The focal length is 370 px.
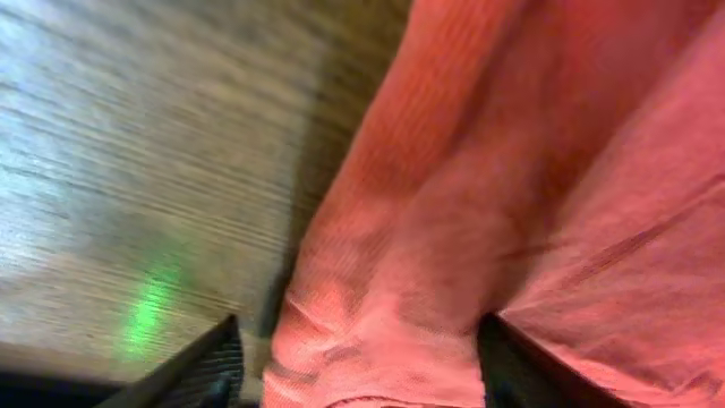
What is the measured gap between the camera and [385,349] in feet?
0.326

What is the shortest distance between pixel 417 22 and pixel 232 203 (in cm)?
4.1

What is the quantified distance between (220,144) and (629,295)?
3.62 inches

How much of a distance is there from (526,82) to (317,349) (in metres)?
0.080

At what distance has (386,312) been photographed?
0.279 ft

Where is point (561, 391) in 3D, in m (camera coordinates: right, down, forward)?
(0.032, 0.030, 0.059)

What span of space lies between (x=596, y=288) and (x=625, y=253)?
13 millimetres

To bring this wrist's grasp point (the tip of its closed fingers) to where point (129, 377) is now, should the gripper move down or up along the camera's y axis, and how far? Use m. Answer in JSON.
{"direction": "down", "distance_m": 0.025}

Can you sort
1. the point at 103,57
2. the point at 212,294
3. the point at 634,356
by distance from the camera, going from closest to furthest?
the point at 103,57, the point at 212,294, the point at 634,356

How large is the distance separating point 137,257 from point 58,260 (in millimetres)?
16

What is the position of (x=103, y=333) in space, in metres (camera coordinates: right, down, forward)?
(-0.070, 0.035, 0.098)

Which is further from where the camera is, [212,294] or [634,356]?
[634,356]

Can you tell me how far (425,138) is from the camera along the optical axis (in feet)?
0.174

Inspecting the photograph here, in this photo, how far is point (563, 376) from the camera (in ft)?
0.205

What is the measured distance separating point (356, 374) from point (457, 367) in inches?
1.19

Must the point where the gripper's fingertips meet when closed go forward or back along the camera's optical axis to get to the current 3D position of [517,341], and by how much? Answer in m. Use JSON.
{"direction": "back", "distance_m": 0.019}

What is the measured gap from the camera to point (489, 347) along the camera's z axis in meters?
0.087

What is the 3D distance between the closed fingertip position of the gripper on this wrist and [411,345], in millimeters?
15

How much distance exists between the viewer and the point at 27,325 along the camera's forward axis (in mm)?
94

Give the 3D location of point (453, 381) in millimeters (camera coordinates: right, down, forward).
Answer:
(29, 56, 116)

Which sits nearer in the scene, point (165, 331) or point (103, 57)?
point (103, 57)

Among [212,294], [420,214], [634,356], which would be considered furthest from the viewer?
[634,356]

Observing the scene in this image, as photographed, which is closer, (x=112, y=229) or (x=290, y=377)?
(x=112, y=229)

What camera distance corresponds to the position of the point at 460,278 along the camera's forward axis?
78 mm

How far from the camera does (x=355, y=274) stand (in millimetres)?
74

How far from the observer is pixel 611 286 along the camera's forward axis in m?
0.081

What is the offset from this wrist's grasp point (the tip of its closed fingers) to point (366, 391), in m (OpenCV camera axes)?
(0.002, 0.027, 0.023)
